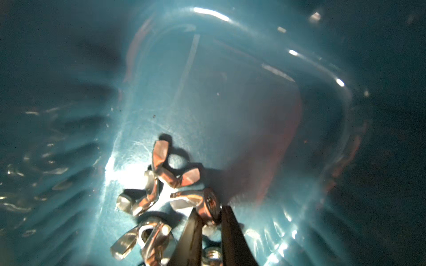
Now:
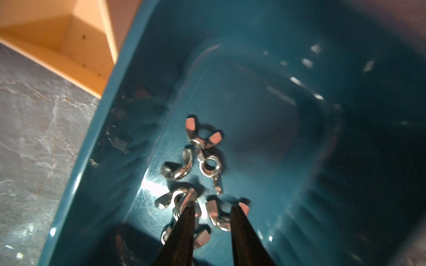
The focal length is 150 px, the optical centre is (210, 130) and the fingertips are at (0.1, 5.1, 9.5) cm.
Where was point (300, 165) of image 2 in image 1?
[308, 177]
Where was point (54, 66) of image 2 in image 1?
out of view
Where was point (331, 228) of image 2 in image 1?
out of view
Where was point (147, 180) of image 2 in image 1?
[104, 214]
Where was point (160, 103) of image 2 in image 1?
[91, 115]
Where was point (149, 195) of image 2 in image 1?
[111, 232]
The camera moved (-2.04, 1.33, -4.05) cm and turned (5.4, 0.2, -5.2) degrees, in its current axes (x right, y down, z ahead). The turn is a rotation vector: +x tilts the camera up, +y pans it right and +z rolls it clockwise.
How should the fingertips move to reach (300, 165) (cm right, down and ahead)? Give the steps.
Same point in image 1: (308, 177)
Lens distortion: small
Without the rotation = (308, 177) rotated by (-5.4, -0.2, 5.2) degrees = (305, 202)
Shift in y = 202 − 165 = 37 px
Pixels from centre = 202 − 130 = 72 px
Depth = (focal length × move down − pixels from centre × move ahead) ÷ shift = (150 × 1.33 − 72 × (-4.05)) ÷ 37 = (199.5 − (-291.6)) ÷ 37 = 491.1 ÷ 37 = 13.3 cm
Right of the camera ≈ 8.0 cm
Down from the camera ≈ 2.9 cm
Offset = (right, down, depth) − fingertips = (8.0, 2.9, 13.3) − (0.1, 5.1, 9.5) = (7.9, -2.2, 3.8) cm
Between the fingers? no
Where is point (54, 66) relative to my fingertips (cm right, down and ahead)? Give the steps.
Same point in image 1: out of view, so can't triangulate
Depth ≈ 8.6 cm
Right of the camera ≈ -9.0 cm
Down from the camera ≈ -3.4 cm
Offset = (right, down, depth) − fingertips = (-9.0, -3.4, 8.6) − (0.1, 5.1, 9.5) = (-9.1, -8.5, -0.9) cm
Between the fingers? no
